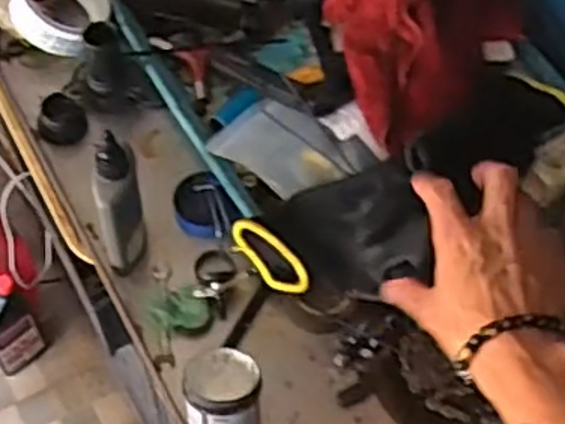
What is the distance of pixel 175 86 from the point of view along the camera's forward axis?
0.778 m

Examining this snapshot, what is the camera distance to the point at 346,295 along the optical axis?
0.647 metres

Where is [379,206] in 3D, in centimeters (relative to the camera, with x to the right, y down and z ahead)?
(6.8, -0.2, 65.1)

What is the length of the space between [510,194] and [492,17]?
0.757 ft

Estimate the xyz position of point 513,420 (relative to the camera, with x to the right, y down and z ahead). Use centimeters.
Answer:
(12.3, 11.6, 47.8)

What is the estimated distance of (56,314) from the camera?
61.72 inches

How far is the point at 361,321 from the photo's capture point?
647mm

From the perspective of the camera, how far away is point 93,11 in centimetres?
81.4

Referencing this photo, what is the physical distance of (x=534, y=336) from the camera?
50.5 cm

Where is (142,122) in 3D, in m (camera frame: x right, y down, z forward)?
(-0.131, -0.080, 0.766)

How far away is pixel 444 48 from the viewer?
71.4 cm

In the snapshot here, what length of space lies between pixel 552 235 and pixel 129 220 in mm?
295

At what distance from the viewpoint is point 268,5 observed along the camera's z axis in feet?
2.731

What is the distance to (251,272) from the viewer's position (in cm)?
67.5

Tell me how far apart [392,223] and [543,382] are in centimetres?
20.0
